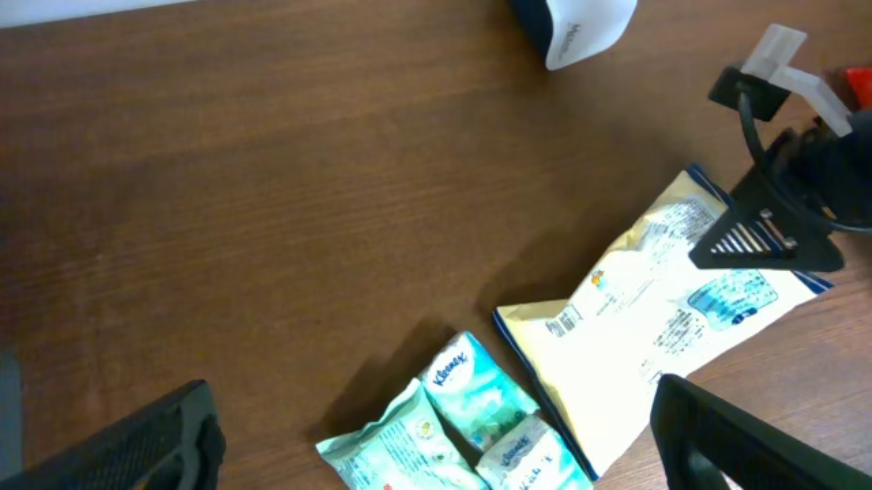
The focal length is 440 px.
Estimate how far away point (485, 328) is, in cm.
34.8
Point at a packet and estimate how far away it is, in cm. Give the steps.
Position in the image: (483, 402)
Endpoints: (437, 354), (509, 430)
Apparent size = sqrt((509 - 437)^2 + (430 - 354)^2) = 105 px
True size: about 7.0 cm
Distance from the camera = focal length * true size / apparent size = 440 * 7.0 / 105 = 29.3 cm
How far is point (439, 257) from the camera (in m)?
0.360
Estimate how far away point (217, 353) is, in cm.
32.6
